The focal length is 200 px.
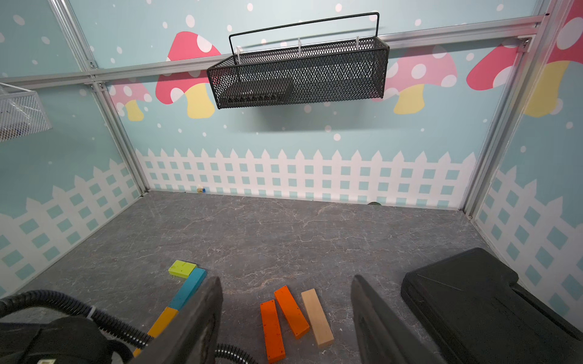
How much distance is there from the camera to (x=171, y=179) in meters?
0.864

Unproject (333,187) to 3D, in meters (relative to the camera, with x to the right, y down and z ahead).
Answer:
(0.169, 0.036, 0.729)

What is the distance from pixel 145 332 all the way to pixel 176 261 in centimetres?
14.7

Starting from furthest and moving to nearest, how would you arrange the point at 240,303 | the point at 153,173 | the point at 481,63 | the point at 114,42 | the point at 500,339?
the point at 153,173 → the point at 114,42 → the point at 481,63 → the point at 240,303 → the point at 500,339

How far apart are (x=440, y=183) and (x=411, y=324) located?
0.445 meters

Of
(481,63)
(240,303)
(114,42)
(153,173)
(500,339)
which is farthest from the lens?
(153,173)

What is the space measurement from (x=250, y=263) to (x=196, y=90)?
1.737 ft

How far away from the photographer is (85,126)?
688mm

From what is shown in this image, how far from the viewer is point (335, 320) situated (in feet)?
1.266

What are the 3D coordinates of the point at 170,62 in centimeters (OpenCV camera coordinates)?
(-34.5, -31.7, 60.6)

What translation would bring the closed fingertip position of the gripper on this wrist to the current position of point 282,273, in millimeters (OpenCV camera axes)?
(-10, 161, 382)

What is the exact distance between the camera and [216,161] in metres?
0.778

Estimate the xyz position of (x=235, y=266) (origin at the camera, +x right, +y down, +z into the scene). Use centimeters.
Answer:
(-12.6, 20.8, 50.5)

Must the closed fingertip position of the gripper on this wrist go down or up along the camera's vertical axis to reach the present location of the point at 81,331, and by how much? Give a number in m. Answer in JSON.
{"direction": "down", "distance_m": 0.051}

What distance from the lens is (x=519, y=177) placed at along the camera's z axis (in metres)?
0.489

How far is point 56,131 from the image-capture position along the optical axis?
61.5 centimetres

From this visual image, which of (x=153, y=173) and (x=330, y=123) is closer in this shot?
(x=330, y=123)

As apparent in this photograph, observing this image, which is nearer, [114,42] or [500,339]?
[500,339]

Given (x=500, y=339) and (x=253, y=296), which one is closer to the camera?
(x=500, y=339)

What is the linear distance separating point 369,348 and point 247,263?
18.53 inches

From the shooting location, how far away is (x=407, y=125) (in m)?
0.588

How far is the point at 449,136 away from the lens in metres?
0.578

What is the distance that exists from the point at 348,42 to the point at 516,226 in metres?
0.589

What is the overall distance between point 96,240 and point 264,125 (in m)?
0.614

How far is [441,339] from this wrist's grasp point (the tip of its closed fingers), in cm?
38.8

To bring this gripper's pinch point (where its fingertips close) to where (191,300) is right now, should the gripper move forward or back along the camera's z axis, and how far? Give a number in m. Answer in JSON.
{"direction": "back", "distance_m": 0.017}

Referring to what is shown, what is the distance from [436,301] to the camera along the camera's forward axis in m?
0.343
